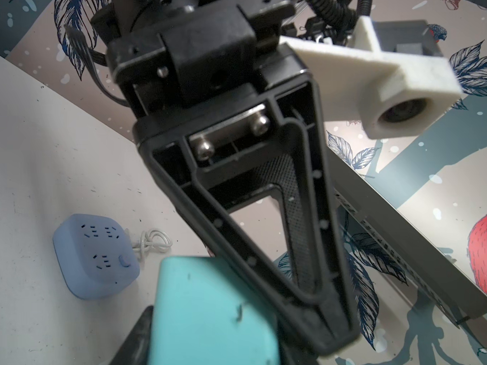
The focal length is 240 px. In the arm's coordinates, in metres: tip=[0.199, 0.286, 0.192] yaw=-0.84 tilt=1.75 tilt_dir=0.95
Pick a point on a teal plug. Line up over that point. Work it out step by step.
Teal plug: at (206, 303)
Going straight down, the gripper lands at: (211, 317)
Gap right in the image ≈ -0.012 m
Gap up in the image ≈ -0.013 m, ignoring height (the point only appears above the landing spot because of the viewpoint)
Image right, in the arm's axes = (cos(yaw), sin(yaw)) = (cos(-0.84), sin(-0.84)) = (0.667, -0.745)
Image up, in the arm's axes = (-sin(yaw), cos(yaw)) = (0.745, 0.667)
Move = gap right × image right + gap up × image up = -0.012 × (0.667, -0.745) + (-0.013) × (0.745, 0.667) = (-0.018, 0.000) m
Goal = tip + move = (0.199, 0.286) + (-0.018, 0.000) = (0.181, 0.286) m
Distance to move = √((-0.018)² + 0.000²) = 0.018 m
Lined up already (within 0.02 m)? 0.018 < 0.02, so yes
